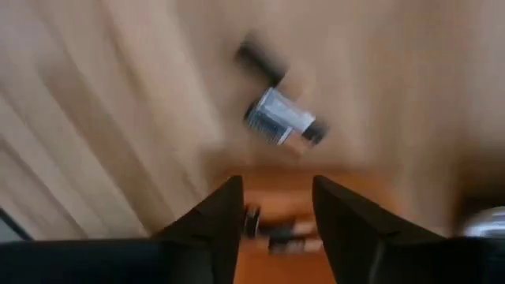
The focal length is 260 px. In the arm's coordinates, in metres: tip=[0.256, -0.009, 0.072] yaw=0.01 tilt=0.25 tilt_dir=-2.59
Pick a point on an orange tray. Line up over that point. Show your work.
Orange tray: at (286, 196)
Going straight down, the gripper lands at: (298, 114)
Gap right in the image: about -0.004 m
Gap up in the image: about -0.062 m
Image right, in the arm's axes = (cos(yaw), sin(yaw)) = (cos(0.01), sin(0.01)) = (1.000, 0.010)
Image up, in the arm's axes = (-sin(yaw), cos(yaw)) = (-0.010, 1.000)
Move = gap right * image right + gap up * image up = -0.004 * (1.000, 0.010) + (-0.062) * (-0.010, 1.000) = (-0.003, -0.062) m
Goal = tip + move = (0.256, -0.009) + (-0.003, -0.062) = (0.253, -0.071) m
Distance to move = sqrt((-0.003)^2 + (-0.062)^2) = 0.062 m
Lined up before moving (within 0.02 m)? 0.062 >= 0.02, so no
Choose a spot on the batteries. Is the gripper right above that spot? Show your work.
Batteries: at (278, 118)
Going straight down, the gripper lands at: (298, 114)
Gap right in the image: about -0.014 m
Gap up in the image: about -0.004 m
Image right, in the arm's axes = (cos(yaw), sin(yaw)) = (cos(0.01), sin(0.01)) = (1.000, 0.010)
Image up, in the arm's axes = (-sin(yaw), cos(yaw)) = (-0.010, 1.000)
Move = gap right * image right + gap up * image up = -0.014 * (1.000, 0.010) + (-0.004) * (-0.010, 1.000) = (-0.014, -0.004) m
Goal = tip + move = (0.256, -0.009) + (-0.014, -0.004) = (0.242, -0.013) m
Distance to move = sqrt((-0.014)^2 + (-0.004)^2) = 0.015 m
Lined up (within 0.02 m)? 0.015 < 0.02, so yes
